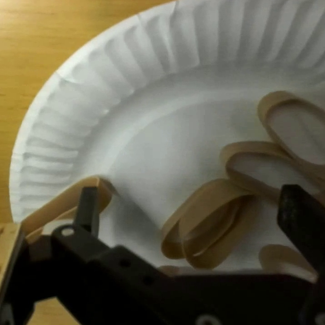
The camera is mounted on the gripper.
How much greater is the camera distance to the white paper plate at (44, 148) than to the surface at (290, 307)? Use mm. Roughly is fine. 81
Give me the depth of the surface at (290, 179). Use mm. Roughly is fine. 174
The surface at (318, 85) is less than 70 millimetres from camera, true? nope
i need the depth for the surface at (140, 118)
Use mm. Roughly is fine. 161
From the camera, how far is the surface at (321, 121)? Use mm. Roughly is fine. 158
need distance the white paper plate at (44, 148) to the surface at (290, 307)
Use mm. Roughly is fine. 131
What's the depth to the surface at (38, 217)? Use mm. Roughly is fine. 172
What is the depth value of the surface at (299, 86)? Use mm. Roughly is fine. 152
